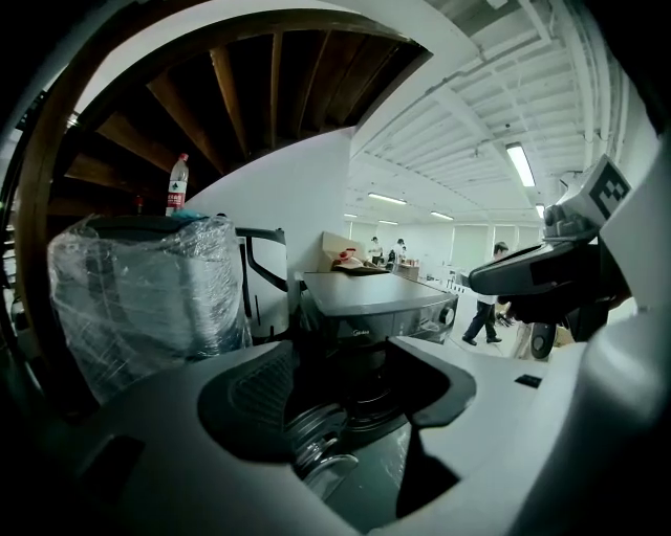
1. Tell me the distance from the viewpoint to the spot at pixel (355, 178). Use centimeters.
337.9
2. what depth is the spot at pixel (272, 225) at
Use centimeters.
149.3
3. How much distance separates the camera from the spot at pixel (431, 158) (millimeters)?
2088
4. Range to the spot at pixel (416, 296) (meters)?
0.543
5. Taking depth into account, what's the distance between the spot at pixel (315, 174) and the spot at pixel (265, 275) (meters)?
1.199
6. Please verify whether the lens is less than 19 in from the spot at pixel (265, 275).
no
